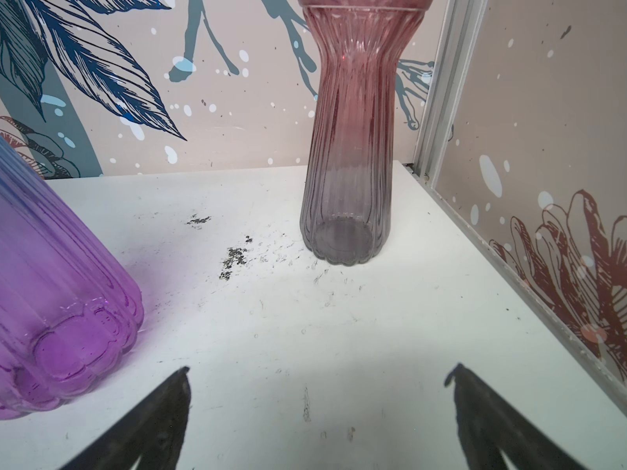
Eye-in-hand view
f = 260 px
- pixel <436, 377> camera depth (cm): 19.8
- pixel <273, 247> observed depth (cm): 31.0
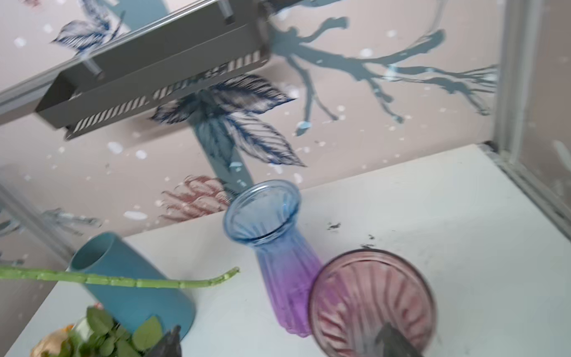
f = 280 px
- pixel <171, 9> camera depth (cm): 52.2
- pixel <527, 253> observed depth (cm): 41.3
